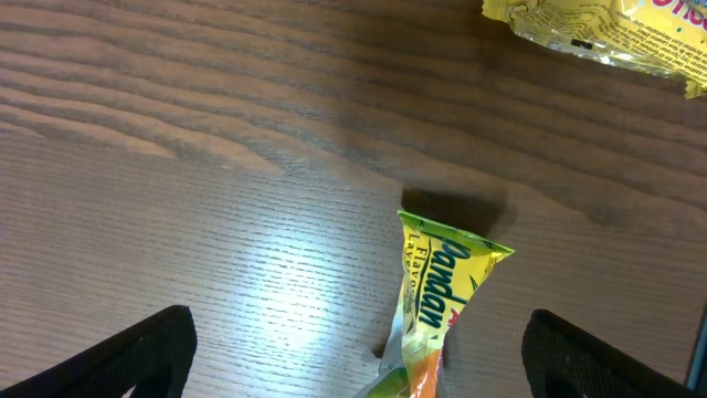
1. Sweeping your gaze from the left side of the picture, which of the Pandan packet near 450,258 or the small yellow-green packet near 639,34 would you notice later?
the small yellow-green packet
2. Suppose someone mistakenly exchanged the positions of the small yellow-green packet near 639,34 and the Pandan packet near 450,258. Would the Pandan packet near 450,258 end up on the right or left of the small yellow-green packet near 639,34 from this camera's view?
right
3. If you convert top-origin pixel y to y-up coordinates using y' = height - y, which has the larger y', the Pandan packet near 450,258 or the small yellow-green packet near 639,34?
the small yellow-green packet
